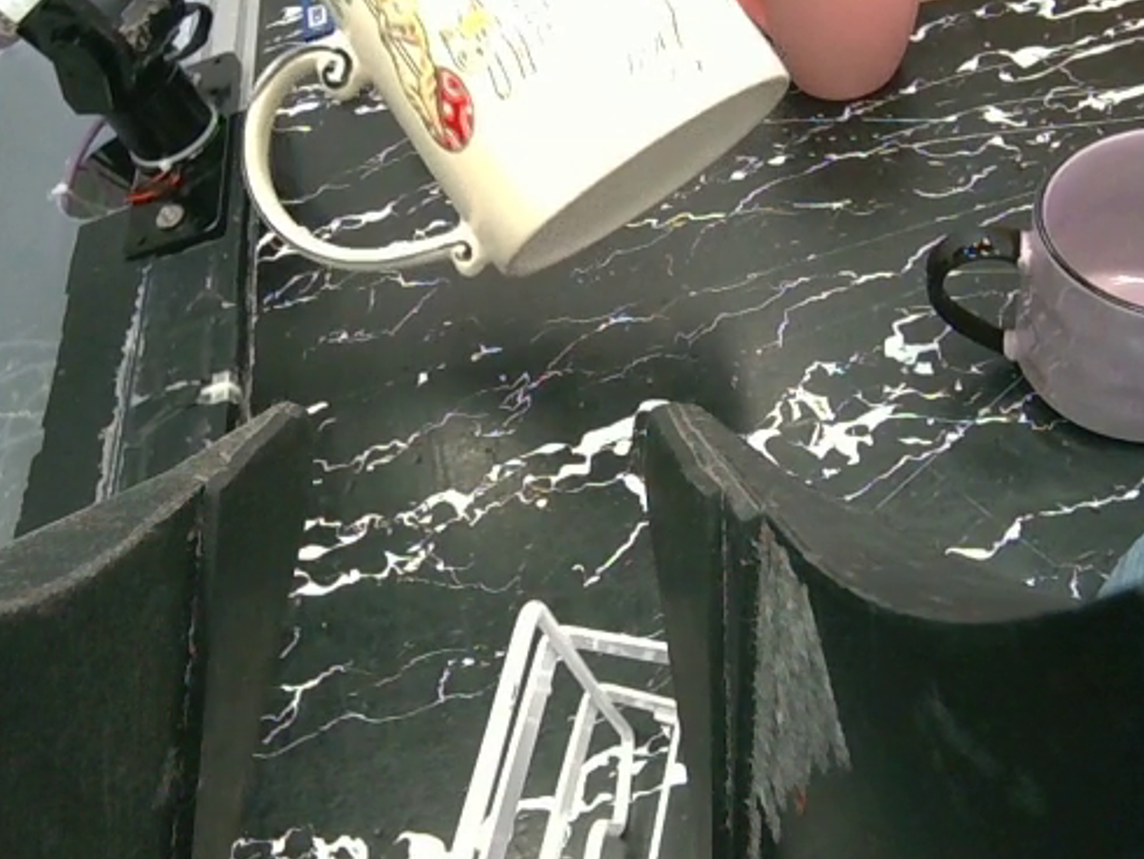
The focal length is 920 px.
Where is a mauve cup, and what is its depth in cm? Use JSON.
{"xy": [1142, 334], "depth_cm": 29.4}
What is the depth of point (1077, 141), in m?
0.440
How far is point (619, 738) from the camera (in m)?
0.336
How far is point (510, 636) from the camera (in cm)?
37.1
